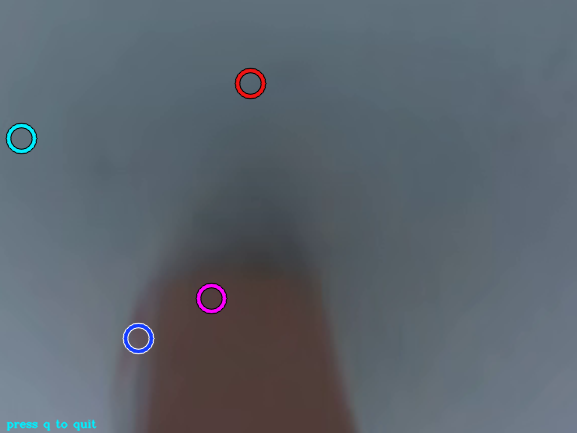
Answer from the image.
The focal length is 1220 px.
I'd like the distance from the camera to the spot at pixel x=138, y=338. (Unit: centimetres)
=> 18.1 centimetres from the camera.
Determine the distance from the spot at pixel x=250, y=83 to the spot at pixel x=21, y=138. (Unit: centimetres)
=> My estimate is 3.4 centimetres.
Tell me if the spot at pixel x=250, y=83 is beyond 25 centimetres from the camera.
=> no
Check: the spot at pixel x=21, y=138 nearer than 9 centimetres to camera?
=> no
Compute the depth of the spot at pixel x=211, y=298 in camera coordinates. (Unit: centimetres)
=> Roughly 17.3 centimetres from the viewpoint.
